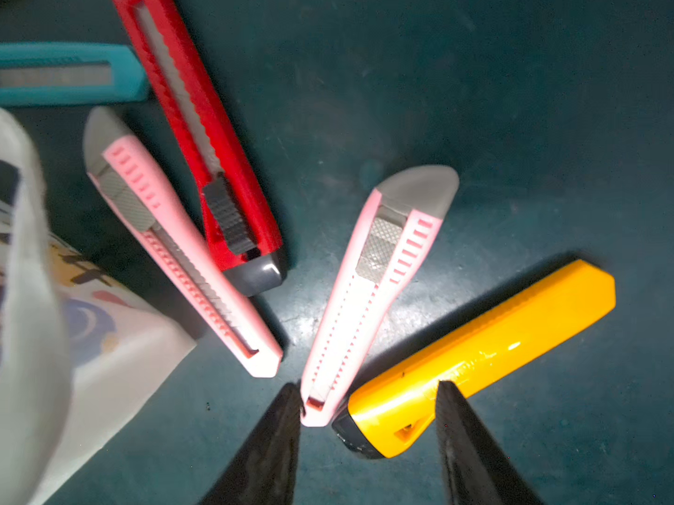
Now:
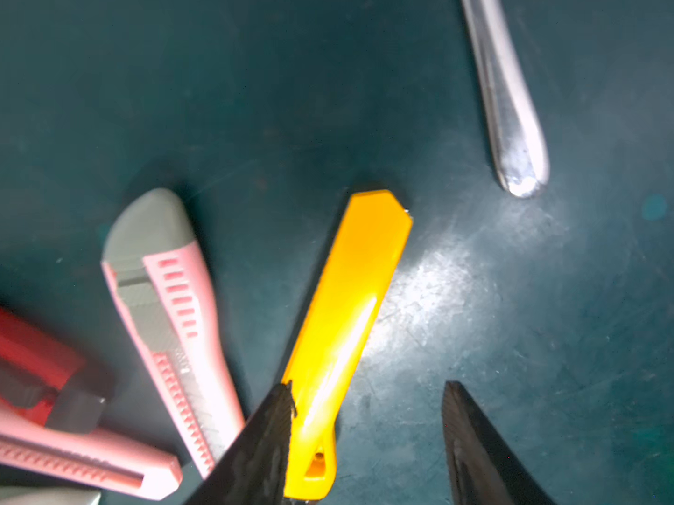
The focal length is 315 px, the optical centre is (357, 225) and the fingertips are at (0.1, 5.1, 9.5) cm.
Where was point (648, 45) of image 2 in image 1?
out of view
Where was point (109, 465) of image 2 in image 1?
[234, 327]
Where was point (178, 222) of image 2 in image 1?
[450, 200]
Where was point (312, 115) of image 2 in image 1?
[590, 187]
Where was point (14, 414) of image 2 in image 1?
[210, 249]
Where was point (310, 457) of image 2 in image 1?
[405, 424]
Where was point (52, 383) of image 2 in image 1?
[261, 247]
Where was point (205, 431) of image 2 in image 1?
[337, 351]
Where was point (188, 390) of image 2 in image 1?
[353, 316]
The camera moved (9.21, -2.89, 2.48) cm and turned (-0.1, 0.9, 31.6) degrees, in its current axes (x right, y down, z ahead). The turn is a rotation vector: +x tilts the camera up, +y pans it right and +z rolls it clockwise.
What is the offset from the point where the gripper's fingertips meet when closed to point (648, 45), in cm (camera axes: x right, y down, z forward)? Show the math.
Match in image 1: out of view, so can't triangulate
Depth by eye ~ 10.4 cm
Right of the camera ~ 9.7 cm
Down from the camera ~ -5.6 cm
Offset = (right, down, depth) - fingertips = (9.7, -5.6, 10.4) - (0.1, 5.1, 9.5) = (9.6, -10.7, 0.9) cm
Between the fingers? no
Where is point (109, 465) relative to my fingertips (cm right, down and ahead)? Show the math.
Match in image 1: (234, 327)
Lens distortion: small
Without the rotation = (234, 327) rotated by (0.1, -0.9, -31.6) degrees = (301, 378)
Shift in x = 301 - 109 = 192 px
Pixels from centre = 301 - 357 = -56 px
Depth = (focal length * move right - pixels from centre * move ahead) / shift = (315 * 9.21 - (-56) * 2.48) / 192 = (2901.15 - (-138.88)) / 192 = 3040.03 / 192 = 15.8 cm
Right of the camera ~ -12.5 cm
Down from the camera ~ 11.3 cm
Offset = (right, down, depth) - fingertips = (-12.5, 11.3, 15.8) - (0.1, 5.1, 9.5) = (-12.6, 6.2, 6.3) cm
Between the fingers? no
